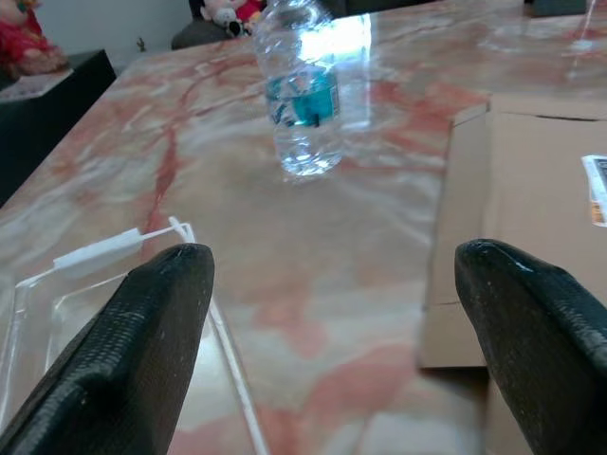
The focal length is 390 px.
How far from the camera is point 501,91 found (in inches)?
14.17

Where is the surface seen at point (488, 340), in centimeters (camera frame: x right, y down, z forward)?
(4.1, 2.6, 8.6)

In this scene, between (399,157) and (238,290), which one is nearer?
(238,290)

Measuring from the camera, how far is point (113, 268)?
0.237 metres

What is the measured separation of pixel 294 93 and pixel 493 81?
23.5 cm

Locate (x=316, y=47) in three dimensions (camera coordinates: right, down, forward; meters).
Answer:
(0.005, -0.115, 0.248)

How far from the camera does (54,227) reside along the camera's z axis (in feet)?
0.952

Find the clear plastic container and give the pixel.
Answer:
(114, 284)

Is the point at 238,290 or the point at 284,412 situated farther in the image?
the point at 238,290

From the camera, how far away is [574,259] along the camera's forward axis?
0.177 meters

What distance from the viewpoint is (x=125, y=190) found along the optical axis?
0.320m

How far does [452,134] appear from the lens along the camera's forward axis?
0.301 metres

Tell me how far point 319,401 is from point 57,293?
17.3 cm

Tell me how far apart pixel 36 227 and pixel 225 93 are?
0.267 m

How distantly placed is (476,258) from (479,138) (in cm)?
21.2

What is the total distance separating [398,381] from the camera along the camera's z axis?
0.510 ft

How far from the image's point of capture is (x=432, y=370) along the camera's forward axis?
0.514ft
